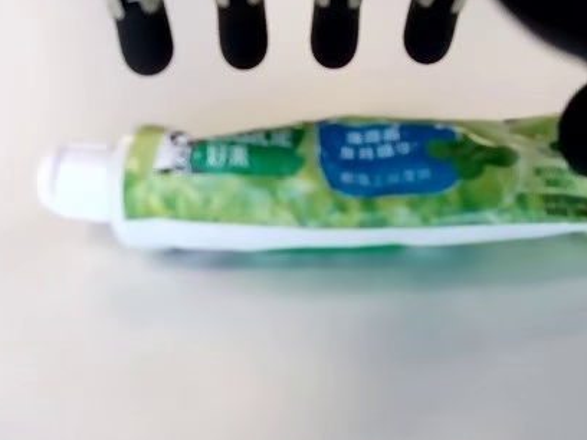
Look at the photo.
The z-distance from the camera to point (343, 177) is 112 millimetres.
The z-distance from the camera to the toothpaste at (400, 183) is 111 millimetres.
The z-distance from the camera to point (361, 259) is 124 millimetres.
